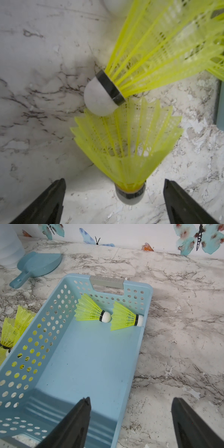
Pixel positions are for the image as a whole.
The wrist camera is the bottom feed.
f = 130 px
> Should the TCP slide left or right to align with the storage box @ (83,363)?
I'm going with left.
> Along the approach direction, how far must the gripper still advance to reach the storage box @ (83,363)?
Around 15.8 cm to go.
